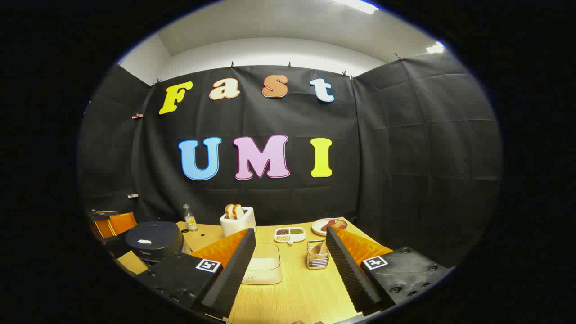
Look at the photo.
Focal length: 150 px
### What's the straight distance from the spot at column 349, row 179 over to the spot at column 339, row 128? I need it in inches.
19.1 in

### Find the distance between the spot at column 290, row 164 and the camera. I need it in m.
0.965 m

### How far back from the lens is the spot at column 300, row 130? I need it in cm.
100.2 cm

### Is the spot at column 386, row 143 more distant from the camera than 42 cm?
yes

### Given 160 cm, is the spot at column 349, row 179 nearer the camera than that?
yes

